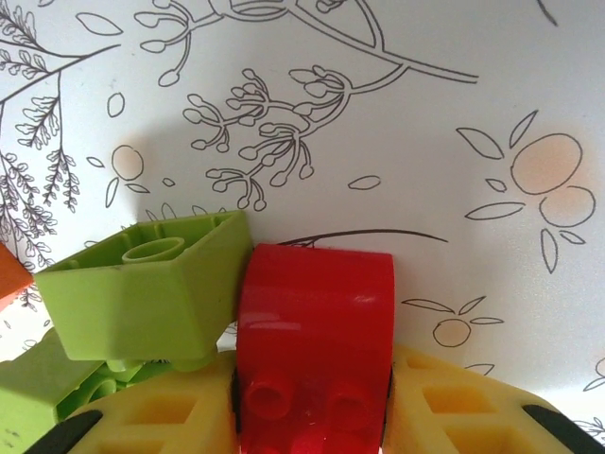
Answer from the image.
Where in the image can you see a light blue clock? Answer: I don't see a light blue clock.
Which is nearer to us in this shot, point (140,193) or the red lego? Answer: Of point (140,193) and the red lego, the one in front from the camera's view is the red lego.
